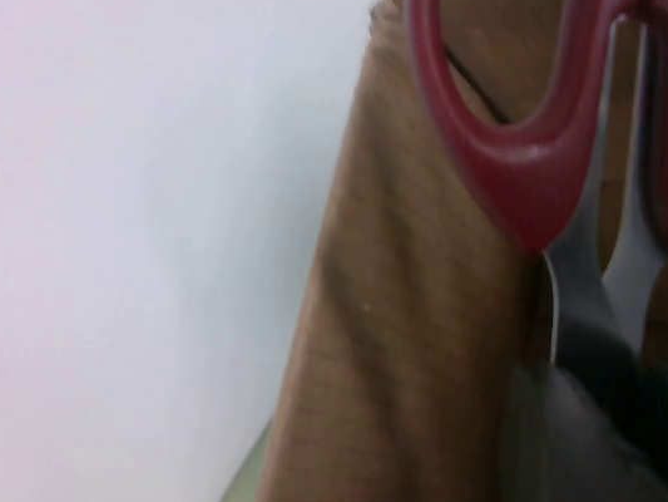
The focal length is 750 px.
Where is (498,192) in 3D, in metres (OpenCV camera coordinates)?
(0.024, -0.008, 0.110)

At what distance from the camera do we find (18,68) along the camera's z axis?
29.9 cm

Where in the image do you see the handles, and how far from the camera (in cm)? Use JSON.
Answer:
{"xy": [540, 134], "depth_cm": 11.0}

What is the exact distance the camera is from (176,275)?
1.090 feet

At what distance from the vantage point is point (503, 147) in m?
0.109

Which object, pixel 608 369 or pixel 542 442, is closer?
pixel 542 442

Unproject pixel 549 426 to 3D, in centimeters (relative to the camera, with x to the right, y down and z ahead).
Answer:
(2.5, 2.0, 8.9)

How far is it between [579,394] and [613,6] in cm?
5.4

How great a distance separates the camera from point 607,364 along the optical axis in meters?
0.119

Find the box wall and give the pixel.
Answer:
(402, 348)

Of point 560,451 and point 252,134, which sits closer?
point 560,451

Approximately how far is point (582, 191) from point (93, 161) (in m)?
0.243

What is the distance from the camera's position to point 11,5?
0.297m

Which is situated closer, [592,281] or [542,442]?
[542,442]

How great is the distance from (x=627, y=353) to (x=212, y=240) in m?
0.242

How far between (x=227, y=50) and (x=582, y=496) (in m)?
0.295

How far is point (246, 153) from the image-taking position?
34.3cm

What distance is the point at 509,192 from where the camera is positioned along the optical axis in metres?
0.110

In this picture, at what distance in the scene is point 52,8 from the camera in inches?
11.96
